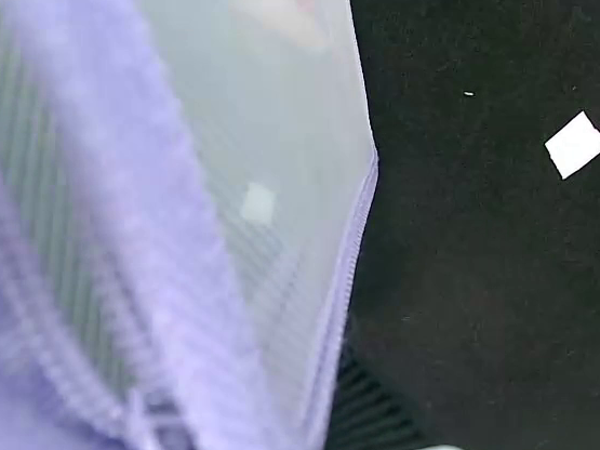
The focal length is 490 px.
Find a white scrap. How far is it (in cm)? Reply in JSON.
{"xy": [575, 144], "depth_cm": 23.8}
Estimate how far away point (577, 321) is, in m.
0.262
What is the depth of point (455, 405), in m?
0.276
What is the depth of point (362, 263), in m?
0.255
